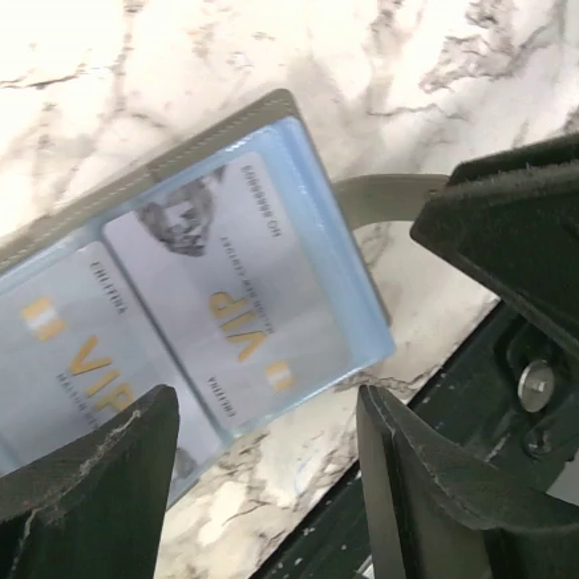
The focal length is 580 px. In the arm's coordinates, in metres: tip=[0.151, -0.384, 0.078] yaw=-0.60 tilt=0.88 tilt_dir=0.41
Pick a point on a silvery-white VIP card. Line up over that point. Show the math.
Silvery-white VIP card: pixel (207, 248)
Going straight down, the gripper lands at: (182, 358)
Error right in the image: about 0.007 m
Error up in the image: about 0.038 m
Image right, in the arm's axes = (cos(yaw), sin(yaw)) = (cos(-0.60), sin(-0.60)) = (0.825, -0.565)
Image up, in the arm's axes = (-sin(yaw), cos(yaw)) = (0.565, 0.825)
Move = error right * image right + error up * image up = 0.007 * (0.825, -0.565) + 0.038 * (0.565, 0.825) = (0.027, 0.027) m
New position = tip + move = (0.151, -0.384) + (0.027, 0.027) = (0.178, -0.357) m
Distance to move = sqrt(0.027^2 + 0.027^2) = 0.038 m
Lined up before moving (within 0.02 m)? 0.038 >= 0.02, so no
